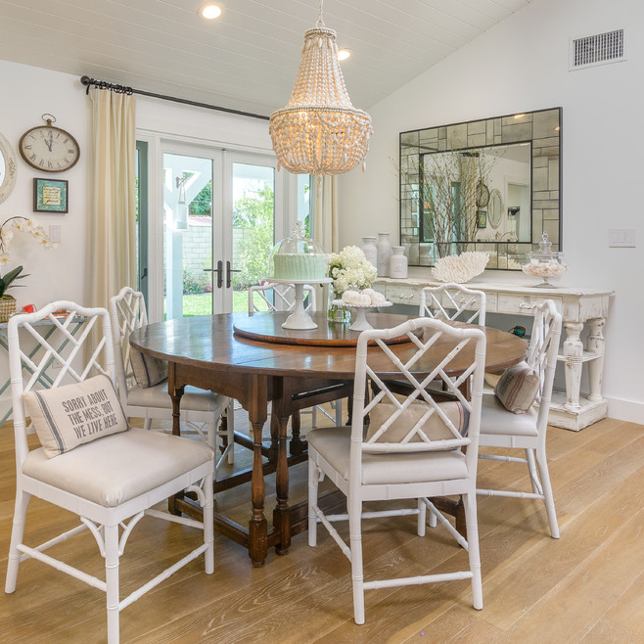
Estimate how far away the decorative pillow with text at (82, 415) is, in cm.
191.1
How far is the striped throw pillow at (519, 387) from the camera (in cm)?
231.2
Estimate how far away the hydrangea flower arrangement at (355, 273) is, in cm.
251.4
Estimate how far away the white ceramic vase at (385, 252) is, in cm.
508.2
